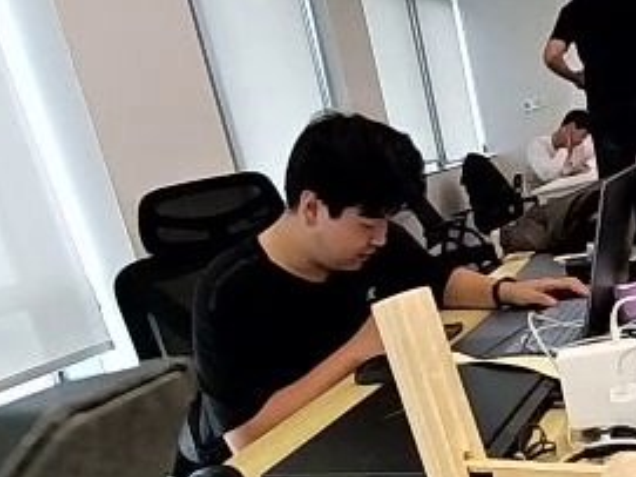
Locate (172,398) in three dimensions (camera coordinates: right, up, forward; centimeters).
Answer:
(-1.9, -2.1, 9.7)

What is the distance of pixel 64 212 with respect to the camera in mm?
1876

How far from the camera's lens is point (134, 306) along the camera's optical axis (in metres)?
1.622

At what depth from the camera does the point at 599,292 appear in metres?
0.959

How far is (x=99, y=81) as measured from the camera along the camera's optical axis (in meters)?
1.793

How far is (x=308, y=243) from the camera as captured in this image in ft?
3.909

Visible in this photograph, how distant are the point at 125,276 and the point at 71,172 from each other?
0.336 meters

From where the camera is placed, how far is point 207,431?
120.2 centimetres

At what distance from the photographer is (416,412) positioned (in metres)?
0.345

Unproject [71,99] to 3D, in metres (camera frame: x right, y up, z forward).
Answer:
(-0.545, 0.301, 1.769)

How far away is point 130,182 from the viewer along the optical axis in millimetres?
1808

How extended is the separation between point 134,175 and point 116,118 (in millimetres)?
132

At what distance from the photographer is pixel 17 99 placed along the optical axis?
1900 mm

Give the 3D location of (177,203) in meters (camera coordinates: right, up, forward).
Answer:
(-0.307, 0.072, 1.673)
